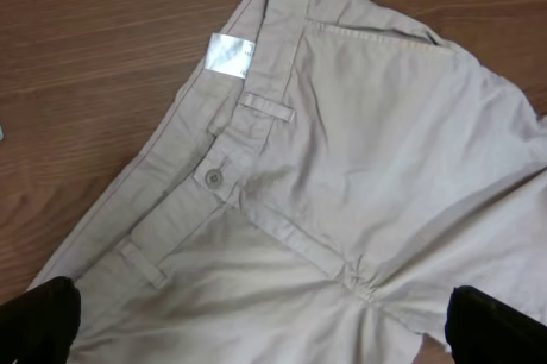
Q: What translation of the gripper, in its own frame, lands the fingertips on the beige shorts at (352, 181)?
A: 9.1 cm right, 12.4 cm down, 28.7 cm forward.
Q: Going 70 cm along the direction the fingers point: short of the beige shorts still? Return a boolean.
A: False
